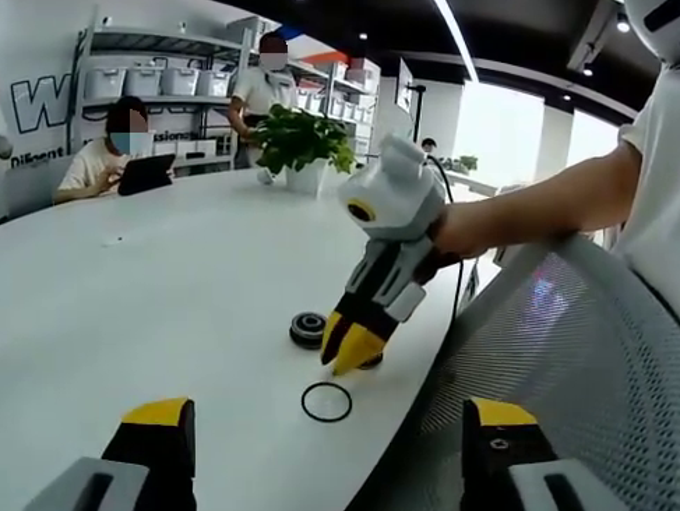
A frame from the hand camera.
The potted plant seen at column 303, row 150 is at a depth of 90 centimetres.
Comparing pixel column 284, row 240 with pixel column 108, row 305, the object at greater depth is pixel column 284, row 240.
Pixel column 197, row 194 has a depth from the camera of 86 centimetres.
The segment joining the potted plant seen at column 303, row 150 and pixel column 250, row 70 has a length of 112 centimetres.
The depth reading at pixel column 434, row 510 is 14 centimetres.
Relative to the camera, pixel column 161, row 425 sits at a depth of 7 centimetres.
